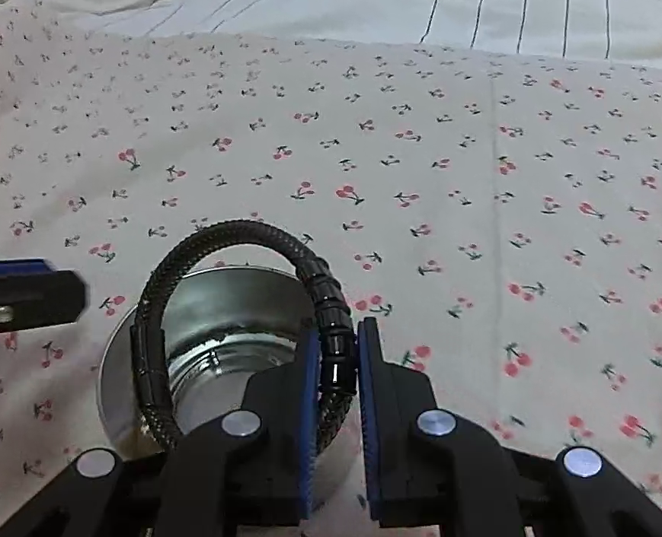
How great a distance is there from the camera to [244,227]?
0.145 m

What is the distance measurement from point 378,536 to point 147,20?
63.1cm

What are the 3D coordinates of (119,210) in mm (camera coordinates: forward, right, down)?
(281, -137, -35)

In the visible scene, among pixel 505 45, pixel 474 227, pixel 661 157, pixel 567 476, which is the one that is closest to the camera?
pixel 567 476

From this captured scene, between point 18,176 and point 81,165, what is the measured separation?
58 mm

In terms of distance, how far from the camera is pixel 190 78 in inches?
15.69

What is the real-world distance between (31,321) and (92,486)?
0.300ft

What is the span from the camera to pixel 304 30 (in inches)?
18.95

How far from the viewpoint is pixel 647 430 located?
162 mm

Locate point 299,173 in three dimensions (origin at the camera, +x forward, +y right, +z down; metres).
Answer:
(0.307, -0.021, -0.063)

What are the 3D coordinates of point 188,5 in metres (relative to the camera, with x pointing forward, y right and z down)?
(0.564, -0.204, -0.365)

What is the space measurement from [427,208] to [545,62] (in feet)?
0.799

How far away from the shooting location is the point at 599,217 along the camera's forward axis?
0.256 m

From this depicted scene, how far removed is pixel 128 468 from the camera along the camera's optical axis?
0.071 m

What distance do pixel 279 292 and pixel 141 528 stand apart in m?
0.130

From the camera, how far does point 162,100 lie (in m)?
0.366

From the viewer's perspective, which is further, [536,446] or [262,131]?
[262,131]

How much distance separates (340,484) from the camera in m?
0.173

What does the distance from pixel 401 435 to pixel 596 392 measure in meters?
0.145

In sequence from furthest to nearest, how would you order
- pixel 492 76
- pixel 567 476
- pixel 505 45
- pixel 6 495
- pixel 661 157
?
pixel 505 45 → pixel 492 76 → pixel 661 157 → pixel 6 495 → pixel 567 476

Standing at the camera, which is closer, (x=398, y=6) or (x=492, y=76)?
(x=492, y=76)

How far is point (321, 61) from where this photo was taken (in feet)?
1.262

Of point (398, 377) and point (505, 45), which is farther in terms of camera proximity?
point (505, 45)
